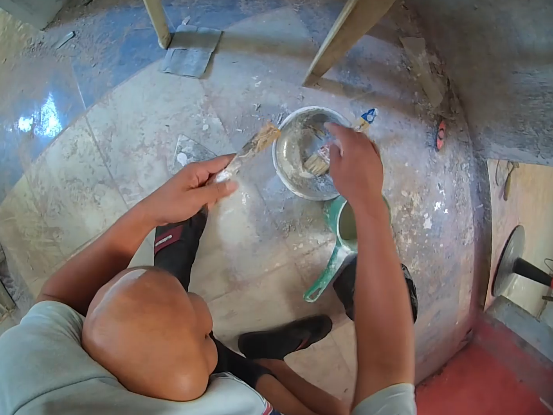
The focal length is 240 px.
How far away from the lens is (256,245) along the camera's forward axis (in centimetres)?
58.6

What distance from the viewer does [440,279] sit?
0.747 meters

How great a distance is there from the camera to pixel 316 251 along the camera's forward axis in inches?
24.26

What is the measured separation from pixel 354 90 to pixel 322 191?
0.908 feet

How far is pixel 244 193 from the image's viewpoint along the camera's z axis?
55.1 cm

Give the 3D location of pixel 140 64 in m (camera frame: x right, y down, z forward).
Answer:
(-0.323, -0.347, 0.439)

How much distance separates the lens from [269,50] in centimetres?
48.9

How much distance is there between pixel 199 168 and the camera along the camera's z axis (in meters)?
0.316

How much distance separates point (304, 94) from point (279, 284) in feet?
1.580

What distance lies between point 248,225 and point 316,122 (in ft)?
0.960

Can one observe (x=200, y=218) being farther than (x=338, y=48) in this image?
Yes

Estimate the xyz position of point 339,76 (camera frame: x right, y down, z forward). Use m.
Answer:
(0.165, -0.326, 0.528)

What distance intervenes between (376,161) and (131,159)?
1.710 feet

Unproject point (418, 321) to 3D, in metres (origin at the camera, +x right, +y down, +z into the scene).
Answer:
(0.587, 0.464, 0.775)

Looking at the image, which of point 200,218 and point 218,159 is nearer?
point 218,159

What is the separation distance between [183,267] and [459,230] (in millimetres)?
929

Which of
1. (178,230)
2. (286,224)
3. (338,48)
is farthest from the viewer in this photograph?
(286,224)

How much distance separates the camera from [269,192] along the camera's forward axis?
559 mm

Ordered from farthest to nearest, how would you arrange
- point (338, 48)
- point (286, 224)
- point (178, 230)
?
1. point (286, 224)
2. point (178, 230)
3. point (338, 48)

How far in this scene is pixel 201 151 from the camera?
513 millimetres

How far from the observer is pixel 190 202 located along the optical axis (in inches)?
11.90

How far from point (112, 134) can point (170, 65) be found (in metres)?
0.218
